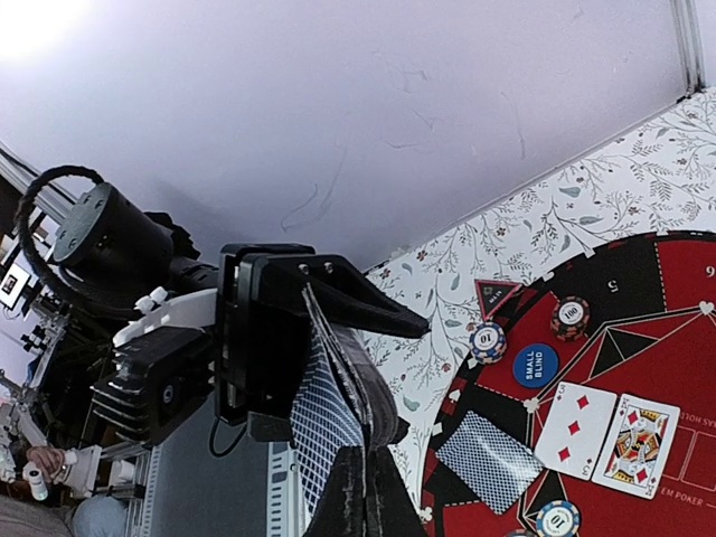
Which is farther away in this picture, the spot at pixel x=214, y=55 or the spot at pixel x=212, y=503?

The spot at pixel x=212, y=503.

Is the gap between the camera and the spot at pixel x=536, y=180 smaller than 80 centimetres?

Yep.

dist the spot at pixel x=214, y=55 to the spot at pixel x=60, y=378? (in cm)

Approximately 348.1 centimetres.

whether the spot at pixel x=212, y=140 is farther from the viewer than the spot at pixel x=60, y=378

Nope.

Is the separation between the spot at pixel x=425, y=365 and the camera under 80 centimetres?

Yep.

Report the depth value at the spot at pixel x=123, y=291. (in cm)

Approximately 19.4 centimetres.

